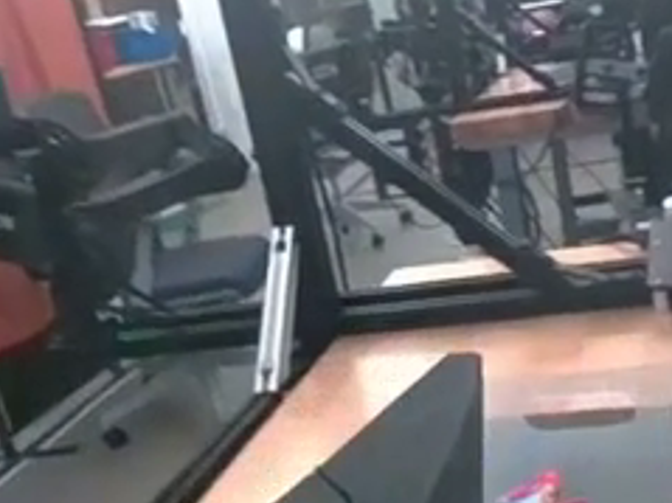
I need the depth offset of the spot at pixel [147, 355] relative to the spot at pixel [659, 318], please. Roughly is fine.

0.23 metres.

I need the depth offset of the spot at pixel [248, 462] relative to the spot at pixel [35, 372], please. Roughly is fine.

-2.64 metres.

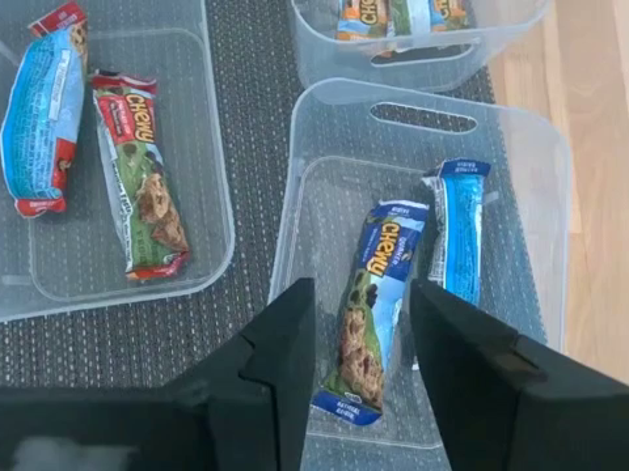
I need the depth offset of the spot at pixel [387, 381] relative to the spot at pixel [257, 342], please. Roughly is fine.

0.19 metres.

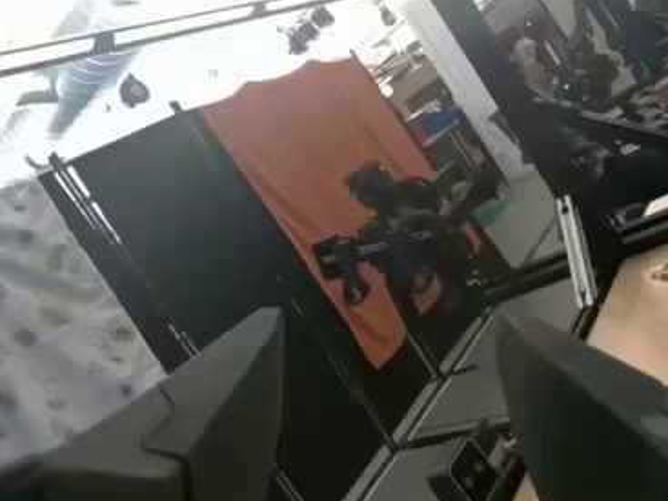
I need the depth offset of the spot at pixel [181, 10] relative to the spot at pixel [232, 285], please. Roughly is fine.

0.48 metres.

